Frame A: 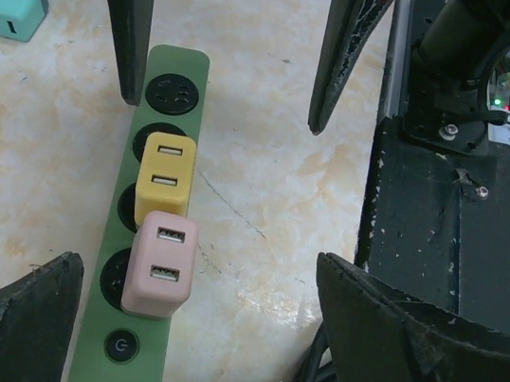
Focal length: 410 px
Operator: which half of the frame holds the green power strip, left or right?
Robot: left
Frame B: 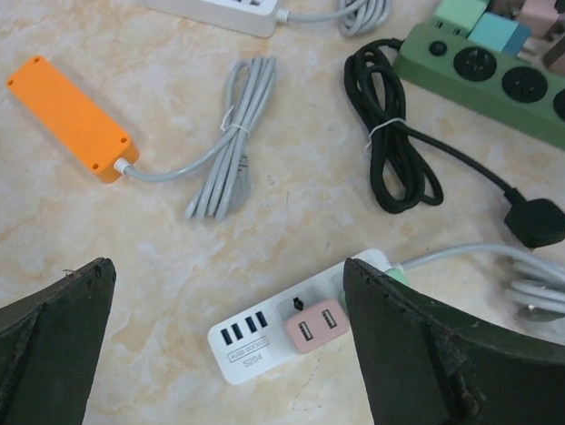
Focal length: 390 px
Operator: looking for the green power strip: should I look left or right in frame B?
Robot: right
